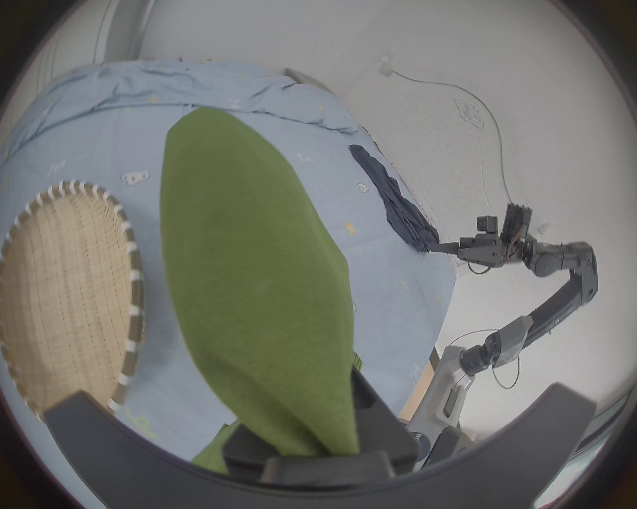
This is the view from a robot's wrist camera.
Pixel (452, 146) vs pixel (358, 223): how much deeper into the scene is the first?
How much farther pixel (452, 146) is than pixel (358, 223) from the camera: 22.4cm.
From the camera's point of view, is pixel (421, 332) more than 100cm away?
no
What depth does the camera see pixel (427, 244) at?
From the look of it, pixel (427, 244) is 59.4cm from the camera.
How far apart, point to point, are pixel (421, 332) and pixel (325, 145)?
The segment joining pixel (421, 332) and pixel (325, 145) has a length of 69.2cm.
How far away does pixel (446, 329) sit from the point where this was shot?
Relative to the camera, pixel (446, 329) sits at a depth of 93.4cm.
depth from camera for pixel (325, 145)
The range from the camera to pixel (325, 145) is 56.6cm.
Would pixel (358, 169) be more than 100cm from the camera in this shot?
no
